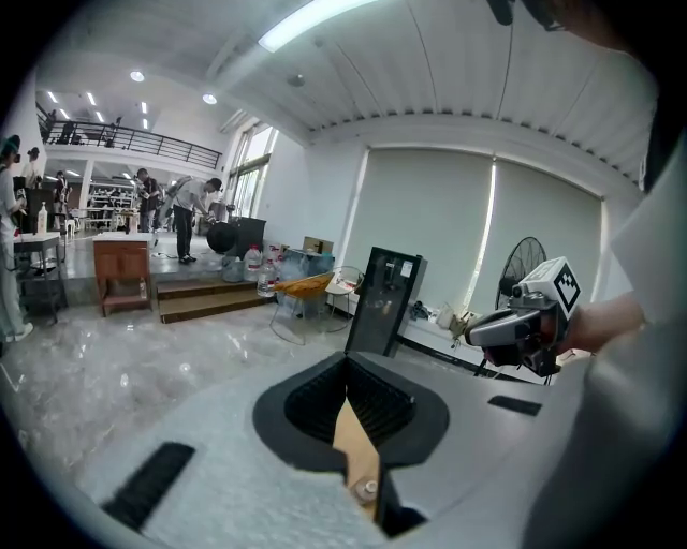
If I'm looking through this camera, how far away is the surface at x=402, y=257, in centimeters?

Roughly 111.4 centimeters from the viewpoint.

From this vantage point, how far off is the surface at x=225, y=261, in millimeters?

I'd estimate 1902 millimeters.

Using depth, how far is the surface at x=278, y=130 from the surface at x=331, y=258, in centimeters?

Straight line: 235.4 centimeters.

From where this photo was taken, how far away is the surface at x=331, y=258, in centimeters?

220.2 centimeters.

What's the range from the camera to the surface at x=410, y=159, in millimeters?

About 1880 millimeters from the camera.

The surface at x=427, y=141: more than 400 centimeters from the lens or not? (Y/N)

N

